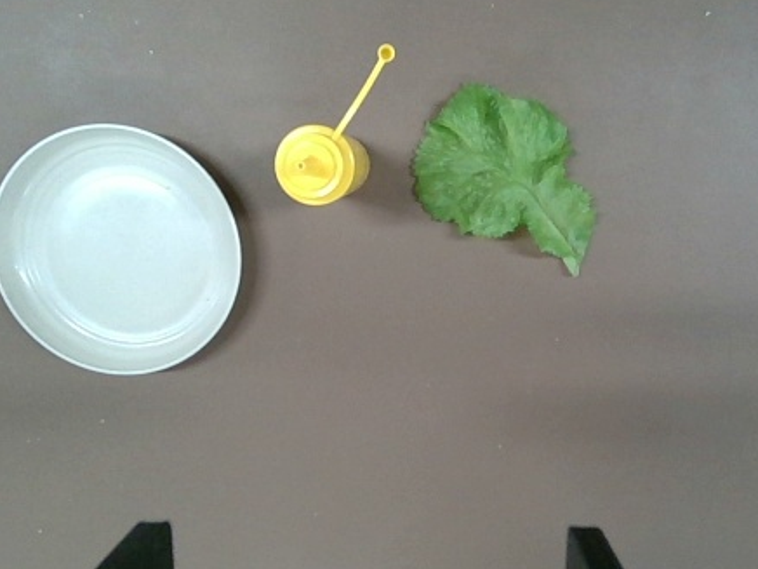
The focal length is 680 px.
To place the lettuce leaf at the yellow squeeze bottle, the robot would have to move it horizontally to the left in the image.
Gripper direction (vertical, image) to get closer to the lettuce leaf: up.
